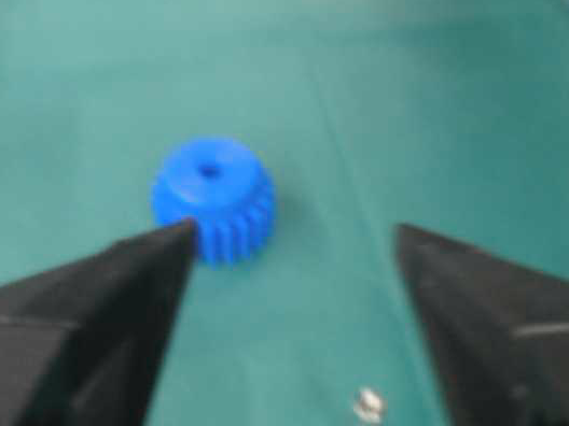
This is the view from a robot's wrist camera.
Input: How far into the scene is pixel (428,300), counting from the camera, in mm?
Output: Approximately 147 millimeters
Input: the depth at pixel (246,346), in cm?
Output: Approximately 34.2 centimeters
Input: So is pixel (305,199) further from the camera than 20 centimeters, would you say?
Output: Yes
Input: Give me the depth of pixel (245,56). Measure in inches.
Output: Approximately 19.6 inches
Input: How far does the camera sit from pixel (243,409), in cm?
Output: Approximately 32.1 centimeters
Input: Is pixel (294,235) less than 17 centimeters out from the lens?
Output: No
